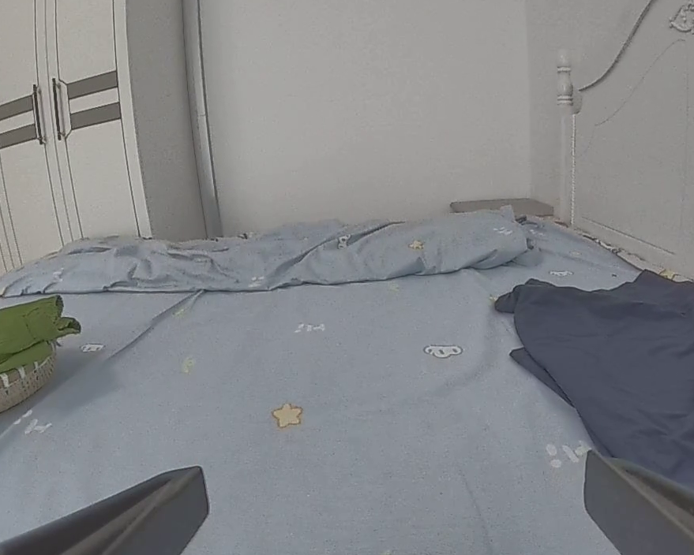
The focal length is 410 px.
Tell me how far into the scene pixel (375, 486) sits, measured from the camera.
34.1 cm.
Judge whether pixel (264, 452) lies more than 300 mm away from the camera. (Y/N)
Y.
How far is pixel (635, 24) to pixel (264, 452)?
114.8 cm.
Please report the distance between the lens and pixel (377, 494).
33.3 cm.
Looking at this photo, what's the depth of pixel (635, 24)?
73.4 cm.
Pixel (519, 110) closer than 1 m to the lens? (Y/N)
N.
